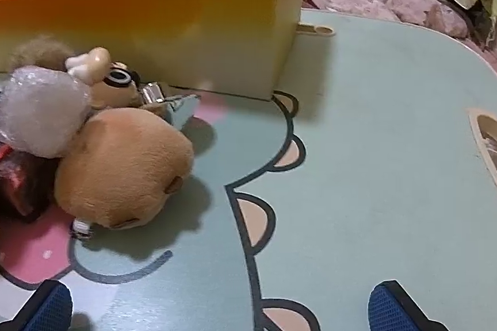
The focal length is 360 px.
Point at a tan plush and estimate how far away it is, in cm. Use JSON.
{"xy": [129, 159], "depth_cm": 12.1}
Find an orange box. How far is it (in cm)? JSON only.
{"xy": [209, 16], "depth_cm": 16.3}
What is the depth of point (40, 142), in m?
0.115
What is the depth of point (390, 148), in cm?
16.1
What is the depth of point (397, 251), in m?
0.122
